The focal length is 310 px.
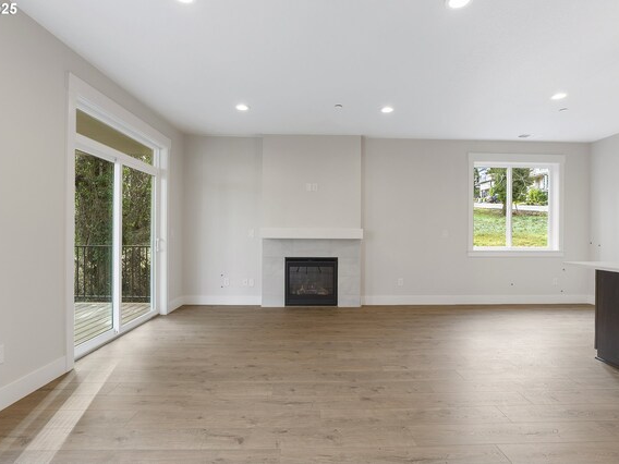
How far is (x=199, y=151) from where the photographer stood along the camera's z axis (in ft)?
16.4

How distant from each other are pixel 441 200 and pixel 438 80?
244 cm

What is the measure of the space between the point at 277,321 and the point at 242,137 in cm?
295

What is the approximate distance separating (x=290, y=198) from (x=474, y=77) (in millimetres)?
2866

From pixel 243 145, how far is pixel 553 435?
4.84 m

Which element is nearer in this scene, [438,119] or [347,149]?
[438,119]

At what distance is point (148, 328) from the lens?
380 centimetres

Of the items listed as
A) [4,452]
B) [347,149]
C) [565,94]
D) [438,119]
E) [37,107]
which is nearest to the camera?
[4,452]

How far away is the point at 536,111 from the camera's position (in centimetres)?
379

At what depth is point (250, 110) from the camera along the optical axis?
3881mm

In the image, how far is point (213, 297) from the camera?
499cm

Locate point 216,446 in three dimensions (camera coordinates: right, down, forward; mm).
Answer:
(-507, 1169, 1694)

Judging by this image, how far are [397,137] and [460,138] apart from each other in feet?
3.43

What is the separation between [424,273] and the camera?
504cm

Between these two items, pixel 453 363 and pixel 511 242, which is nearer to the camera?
pixel 453 363

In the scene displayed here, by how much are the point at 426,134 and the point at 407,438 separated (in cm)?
427

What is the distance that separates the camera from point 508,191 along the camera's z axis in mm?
5241

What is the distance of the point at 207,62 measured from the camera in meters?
2.78

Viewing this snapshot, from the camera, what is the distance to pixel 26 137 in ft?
7.30

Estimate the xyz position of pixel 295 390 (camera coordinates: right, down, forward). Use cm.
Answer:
(-10, 117, 228)

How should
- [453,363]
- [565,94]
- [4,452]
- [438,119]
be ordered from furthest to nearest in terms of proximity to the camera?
1. [438,119]
2. [565,94]
3. [453,363]
4. [4,452]

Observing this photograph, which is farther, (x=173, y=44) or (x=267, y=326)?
(x=267, y=326)

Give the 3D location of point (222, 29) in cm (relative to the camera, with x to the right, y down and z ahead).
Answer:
(-64, -151, 232)
